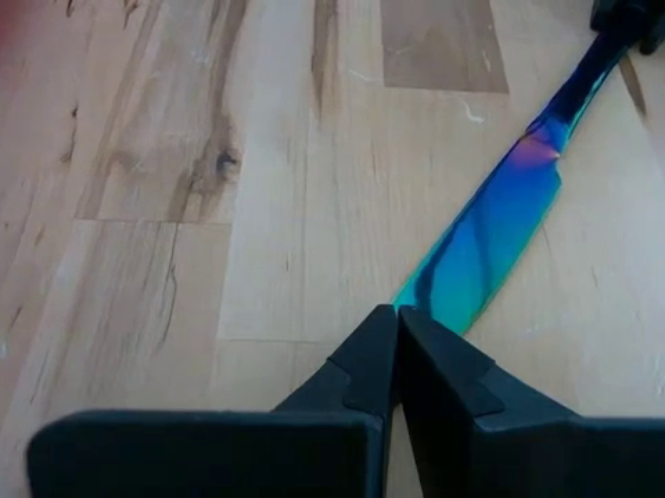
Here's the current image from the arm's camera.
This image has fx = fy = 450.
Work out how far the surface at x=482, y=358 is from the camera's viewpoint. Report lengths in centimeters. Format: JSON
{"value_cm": 7.6}
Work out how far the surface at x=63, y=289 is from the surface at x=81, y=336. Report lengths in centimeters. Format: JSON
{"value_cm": 1.6}
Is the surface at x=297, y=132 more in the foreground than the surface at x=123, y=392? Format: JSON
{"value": false}
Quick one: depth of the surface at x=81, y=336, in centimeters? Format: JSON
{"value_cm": 11.9}
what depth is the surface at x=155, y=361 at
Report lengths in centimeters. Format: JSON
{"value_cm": 11.6}
